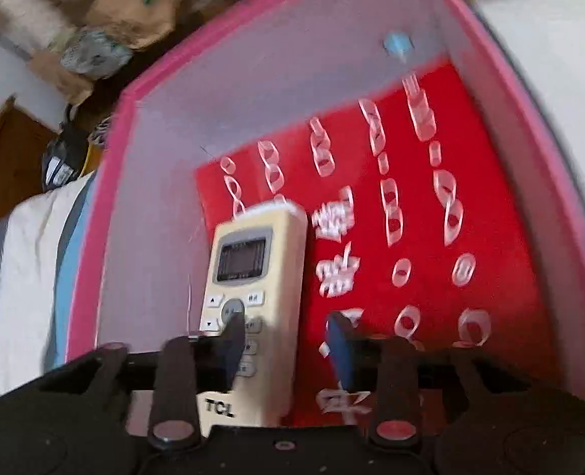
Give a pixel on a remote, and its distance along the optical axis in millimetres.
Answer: <254, 240>, 206mm
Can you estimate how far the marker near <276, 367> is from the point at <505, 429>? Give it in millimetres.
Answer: no marker in view
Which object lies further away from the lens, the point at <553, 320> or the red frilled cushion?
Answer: not in frame
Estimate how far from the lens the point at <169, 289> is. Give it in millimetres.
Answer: 227mm
